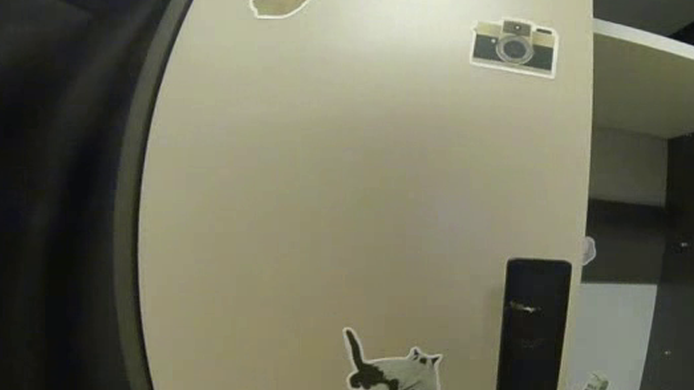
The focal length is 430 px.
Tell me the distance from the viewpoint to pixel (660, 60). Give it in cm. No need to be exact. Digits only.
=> 24
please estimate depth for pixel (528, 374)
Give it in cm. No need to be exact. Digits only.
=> 15
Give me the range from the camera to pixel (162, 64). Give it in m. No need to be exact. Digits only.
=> 0.24
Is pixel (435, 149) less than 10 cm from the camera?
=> no
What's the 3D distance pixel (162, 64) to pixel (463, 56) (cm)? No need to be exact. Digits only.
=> 18
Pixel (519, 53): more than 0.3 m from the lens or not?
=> no
